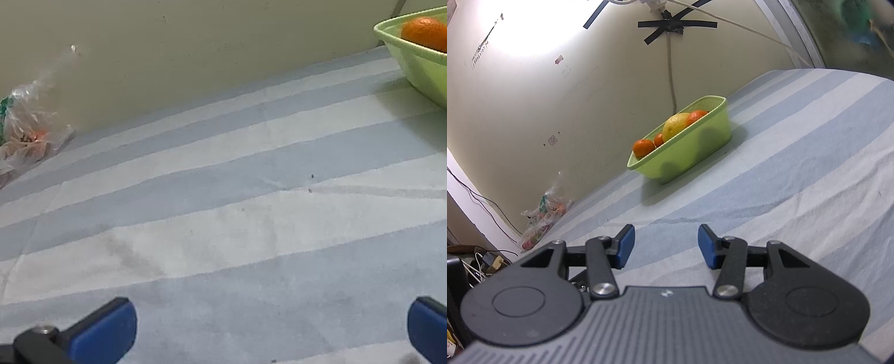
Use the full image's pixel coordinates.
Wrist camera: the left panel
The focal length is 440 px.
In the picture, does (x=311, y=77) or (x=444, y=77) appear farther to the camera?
(x=311, y=77)

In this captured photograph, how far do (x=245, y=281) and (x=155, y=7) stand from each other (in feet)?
1.361

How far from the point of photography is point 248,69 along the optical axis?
541 millimetres

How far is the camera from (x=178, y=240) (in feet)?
0.854

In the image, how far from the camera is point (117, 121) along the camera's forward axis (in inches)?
22.99

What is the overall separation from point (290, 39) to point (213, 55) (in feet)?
0.323

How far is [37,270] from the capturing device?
0.953 ft

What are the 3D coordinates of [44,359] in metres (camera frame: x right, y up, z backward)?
(-0.038, -0.036, -0.079)

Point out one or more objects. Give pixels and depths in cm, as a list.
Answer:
- striped bed sheet (268, 220): 24.5 cm

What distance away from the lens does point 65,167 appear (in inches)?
18.61

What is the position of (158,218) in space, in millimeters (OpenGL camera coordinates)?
(-44, -24, -292)

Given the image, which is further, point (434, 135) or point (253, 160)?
point (253, 160)

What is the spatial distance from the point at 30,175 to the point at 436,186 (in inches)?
18.03

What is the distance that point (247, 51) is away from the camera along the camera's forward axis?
53.2 centimetres

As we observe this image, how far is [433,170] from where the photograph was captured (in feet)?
0.749

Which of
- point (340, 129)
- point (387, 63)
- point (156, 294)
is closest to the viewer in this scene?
point (156, 294)

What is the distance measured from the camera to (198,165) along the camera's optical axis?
343mm

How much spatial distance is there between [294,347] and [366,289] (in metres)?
0.041
